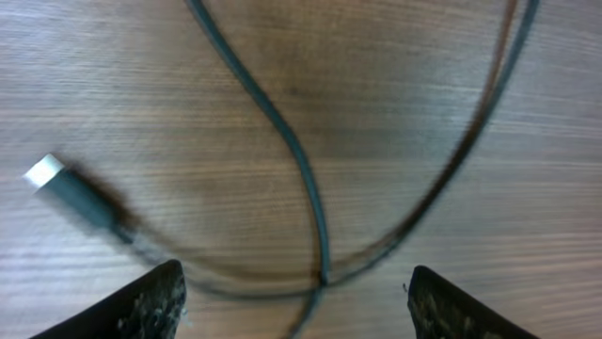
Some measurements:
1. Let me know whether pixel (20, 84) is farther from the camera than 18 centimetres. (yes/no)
No.
